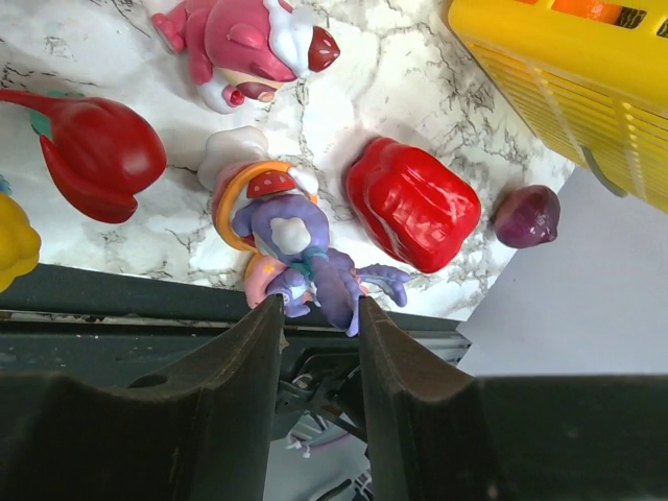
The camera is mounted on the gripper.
### Depth of the spot at pixel (229, 73) from the viewer? I need it in centimeters.
14.2 centimetres

### Which lies at a shorter distance from the camera: the spot at pixel (162, 110) or the spot at pixel (571, 123)?
The spot at pixel (162, 110)

### what depth is the spot at pixel (265, 24) at
I need it in centimeters.
12.8 centimetres

